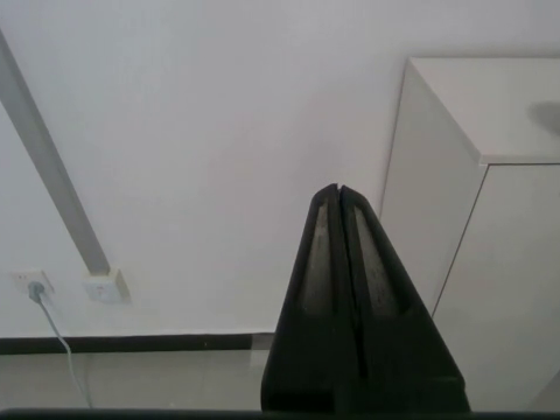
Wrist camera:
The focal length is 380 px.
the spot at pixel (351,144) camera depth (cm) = 64.9
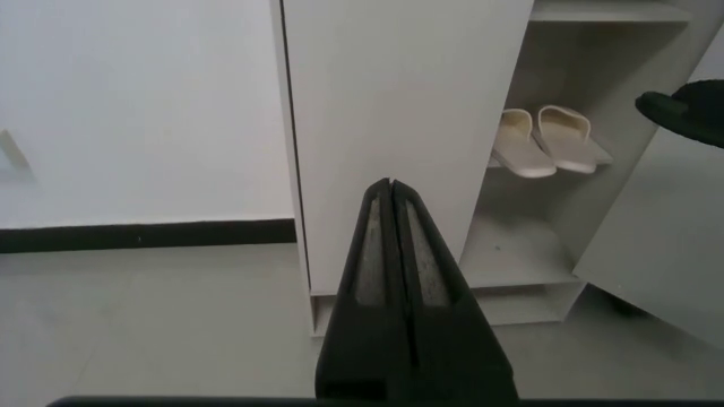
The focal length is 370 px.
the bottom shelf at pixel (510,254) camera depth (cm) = 73.4
